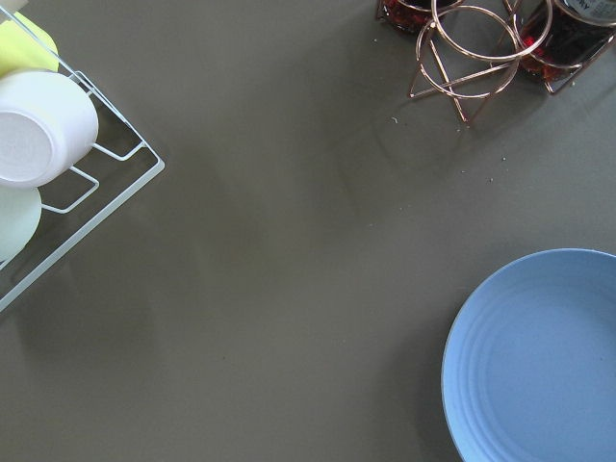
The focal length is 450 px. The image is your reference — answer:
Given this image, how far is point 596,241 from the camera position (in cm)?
40.6

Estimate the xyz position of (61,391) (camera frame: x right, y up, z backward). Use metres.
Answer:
(-0.221, -0.141, -0.398)

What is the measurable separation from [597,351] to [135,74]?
50.2cm

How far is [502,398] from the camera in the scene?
38.3cm

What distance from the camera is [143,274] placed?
0.414 metres

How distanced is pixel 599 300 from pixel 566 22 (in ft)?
0.763

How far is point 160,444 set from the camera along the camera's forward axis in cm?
38.8

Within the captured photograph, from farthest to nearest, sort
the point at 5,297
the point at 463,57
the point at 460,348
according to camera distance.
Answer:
the point at 463,57
the point at 5,297
the point at 460,348

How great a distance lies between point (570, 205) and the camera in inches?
16.22

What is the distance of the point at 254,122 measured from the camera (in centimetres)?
43.5

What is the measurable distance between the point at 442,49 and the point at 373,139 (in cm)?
11.5

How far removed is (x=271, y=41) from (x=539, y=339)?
37.6 cm

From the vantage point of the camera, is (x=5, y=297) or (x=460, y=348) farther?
(x=5, y=297)

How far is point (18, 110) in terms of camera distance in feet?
0.887

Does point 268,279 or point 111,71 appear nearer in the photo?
point 268,279

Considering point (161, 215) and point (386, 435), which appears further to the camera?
point (161, 215)

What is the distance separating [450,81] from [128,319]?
0.378m

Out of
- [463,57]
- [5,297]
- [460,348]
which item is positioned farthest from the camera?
[463,57]

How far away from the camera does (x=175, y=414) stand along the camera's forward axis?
392 mm

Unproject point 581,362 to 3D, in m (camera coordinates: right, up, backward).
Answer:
(0.236, -0.111, -0.386)

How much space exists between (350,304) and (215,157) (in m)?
0.190

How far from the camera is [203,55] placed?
448 mm

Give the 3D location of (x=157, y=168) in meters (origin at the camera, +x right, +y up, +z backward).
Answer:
(-0.144, 0.062, -0.427)
